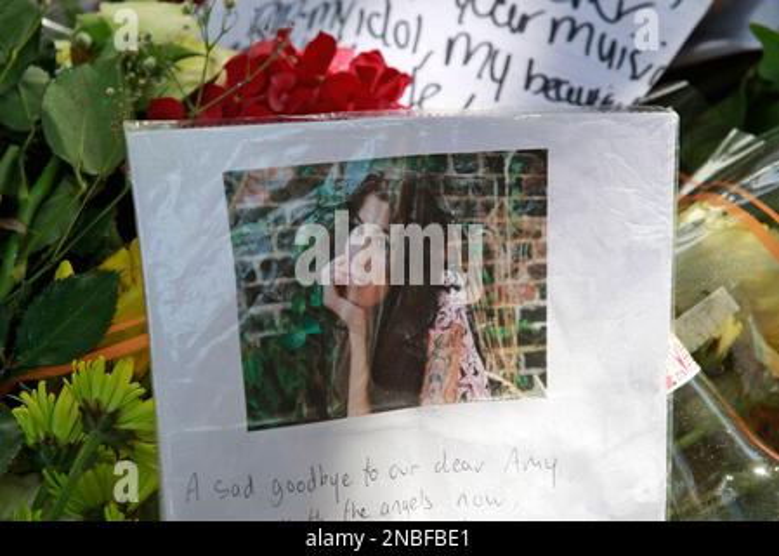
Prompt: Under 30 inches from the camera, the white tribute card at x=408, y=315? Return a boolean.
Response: true

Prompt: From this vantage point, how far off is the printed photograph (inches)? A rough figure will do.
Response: 23

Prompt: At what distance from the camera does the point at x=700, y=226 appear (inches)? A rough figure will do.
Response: 27

